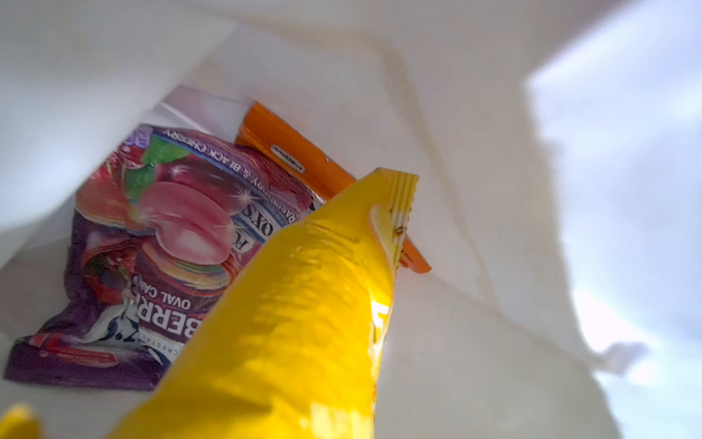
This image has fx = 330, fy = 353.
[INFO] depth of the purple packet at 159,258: 185 mm
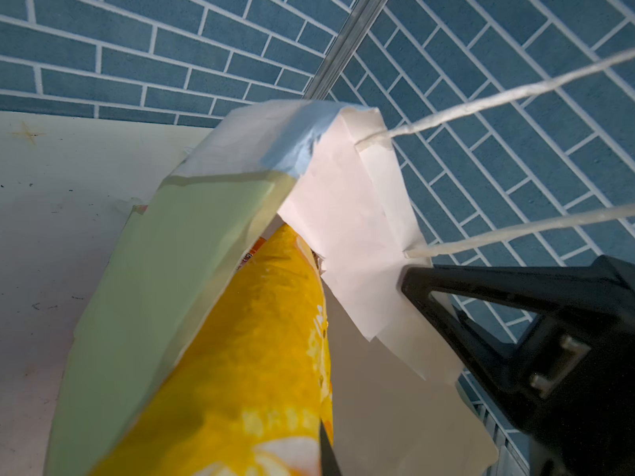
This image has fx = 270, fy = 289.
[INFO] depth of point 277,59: 513 mm
